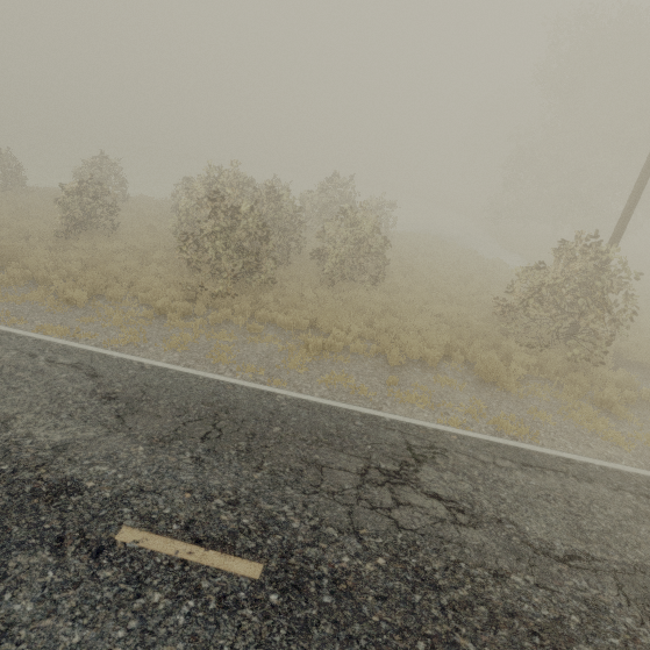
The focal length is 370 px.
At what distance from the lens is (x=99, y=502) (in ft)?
15.3

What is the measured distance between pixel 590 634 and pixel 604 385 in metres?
7.98

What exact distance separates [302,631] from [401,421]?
4.10m

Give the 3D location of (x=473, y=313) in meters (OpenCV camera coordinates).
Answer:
(5.57, -0.40, 13.83)

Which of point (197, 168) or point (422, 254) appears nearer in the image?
point (422, 254)

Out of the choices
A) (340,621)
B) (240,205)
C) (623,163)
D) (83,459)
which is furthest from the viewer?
(623,163)

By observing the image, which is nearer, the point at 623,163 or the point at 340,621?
the point at 340,621

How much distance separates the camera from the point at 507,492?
572 cm

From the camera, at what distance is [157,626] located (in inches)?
139

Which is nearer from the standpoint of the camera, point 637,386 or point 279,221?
point 637,386

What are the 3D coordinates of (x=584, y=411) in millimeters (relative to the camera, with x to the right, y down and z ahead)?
(6008, 2008, 8407)

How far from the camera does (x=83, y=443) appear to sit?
18.2 ft

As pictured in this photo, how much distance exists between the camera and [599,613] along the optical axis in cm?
413

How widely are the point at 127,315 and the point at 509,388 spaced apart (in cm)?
1001

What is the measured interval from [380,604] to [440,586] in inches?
30.6

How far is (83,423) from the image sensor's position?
592 cm

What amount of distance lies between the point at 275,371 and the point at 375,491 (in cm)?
390

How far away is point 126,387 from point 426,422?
575cm

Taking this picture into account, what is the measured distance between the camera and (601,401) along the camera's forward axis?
8844 millimetres

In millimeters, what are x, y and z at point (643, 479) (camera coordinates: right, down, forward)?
(5748, 2799, 6466)

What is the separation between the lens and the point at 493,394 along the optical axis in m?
8.80

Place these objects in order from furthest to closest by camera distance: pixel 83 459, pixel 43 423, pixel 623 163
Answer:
pixel 623 163, pixel 43 423, pixel 83 459

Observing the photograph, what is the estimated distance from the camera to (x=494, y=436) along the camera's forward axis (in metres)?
7.12
